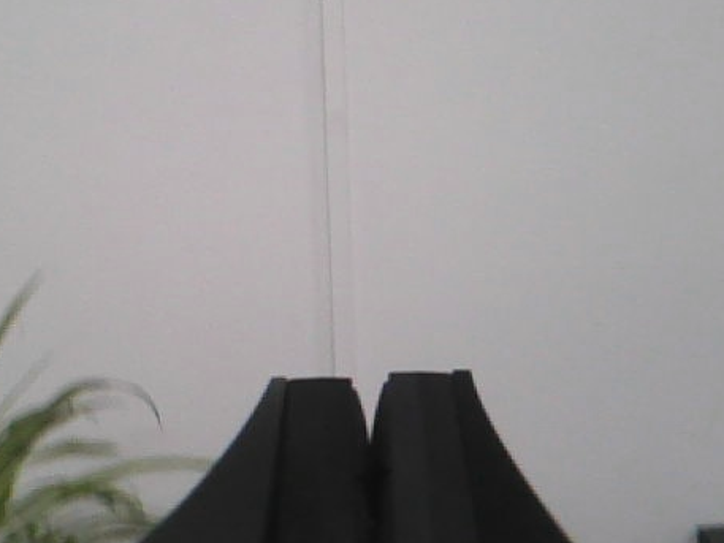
The z-distance from the camera to the point at (392, 127) is 38 in.
The point at (19, 3) and the point at (428, 231) sit about 22 in from each other.
The distance between the camera and the point at (688, 258) comes out to 40 in.
